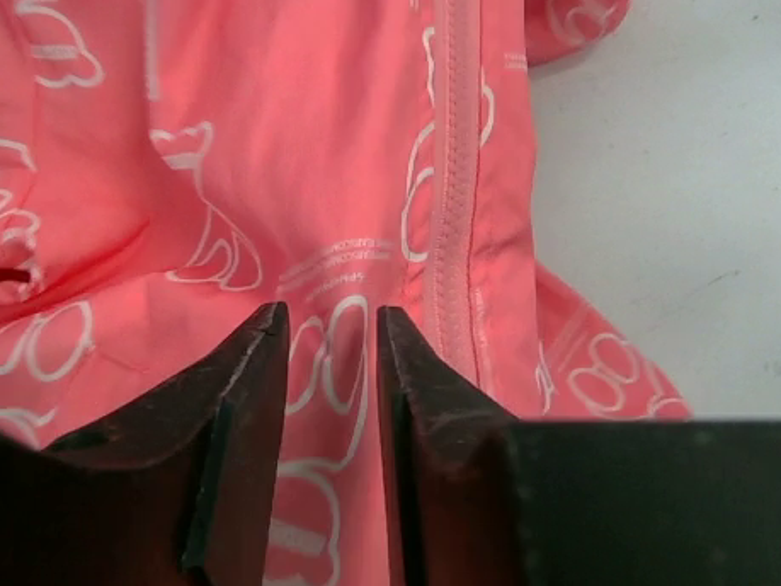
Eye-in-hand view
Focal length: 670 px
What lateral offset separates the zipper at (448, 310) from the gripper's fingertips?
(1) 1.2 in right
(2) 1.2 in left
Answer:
1
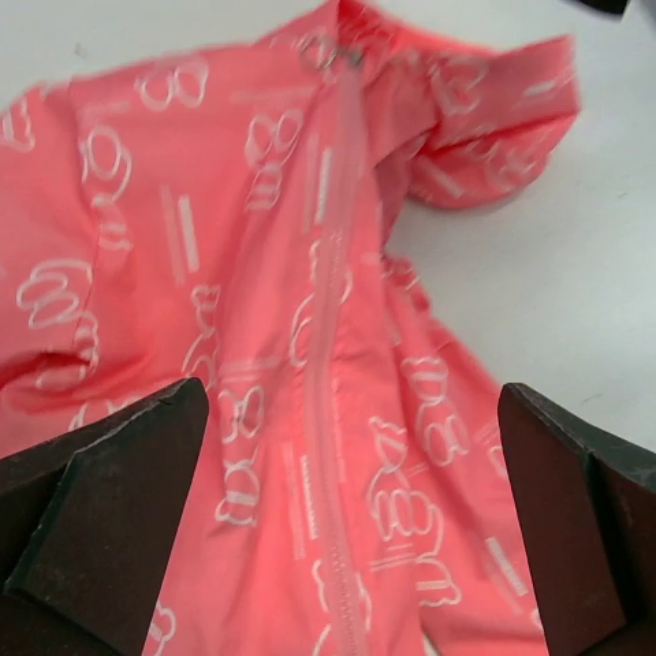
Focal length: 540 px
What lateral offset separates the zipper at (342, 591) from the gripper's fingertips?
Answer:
0.3 in left
